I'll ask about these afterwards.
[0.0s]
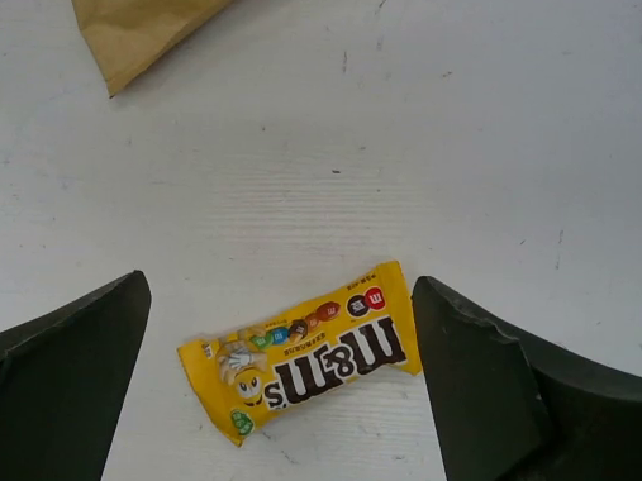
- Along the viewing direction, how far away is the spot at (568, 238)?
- I'd estimate 306 millimetres.
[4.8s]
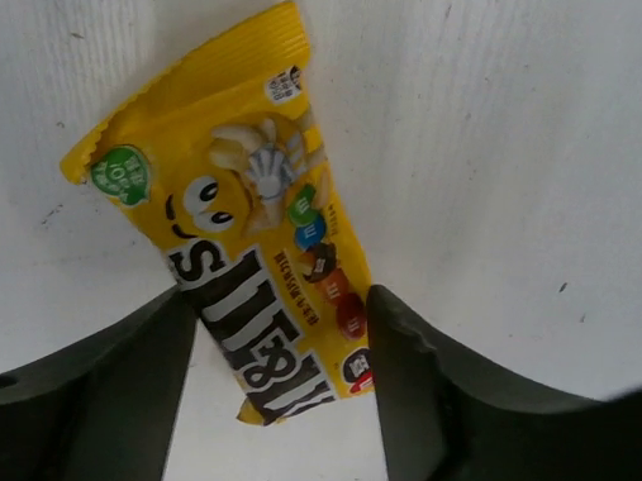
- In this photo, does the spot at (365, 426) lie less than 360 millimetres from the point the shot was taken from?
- Yes.
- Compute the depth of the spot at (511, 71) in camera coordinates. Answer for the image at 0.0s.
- It's 309 millimetres away.
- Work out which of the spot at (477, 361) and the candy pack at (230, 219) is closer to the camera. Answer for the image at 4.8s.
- I'd say the spot at (477, 361).
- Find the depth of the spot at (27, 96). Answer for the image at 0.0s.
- Around 297 millimetres.
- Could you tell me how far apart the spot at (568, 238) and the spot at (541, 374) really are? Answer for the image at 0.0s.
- My estimate is 255 millimetres.
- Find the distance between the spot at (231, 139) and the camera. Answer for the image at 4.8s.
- 112 millimetres, roughly.
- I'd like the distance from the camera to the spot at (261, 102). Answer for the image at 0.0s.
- The camera is 303 millimetres from the spot at (261, 102).
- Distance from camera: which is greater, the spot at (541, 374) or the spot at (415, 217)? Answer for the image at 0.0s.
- The spot at (415, 217) is deeper.
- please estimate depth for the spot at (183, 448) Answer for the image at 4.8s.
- About 230 millimetres.
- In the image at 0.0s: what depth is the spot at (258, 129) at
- 302 millimetres from the camera.
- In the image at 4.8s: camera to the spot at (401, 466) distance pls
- That's 90 millimetres.
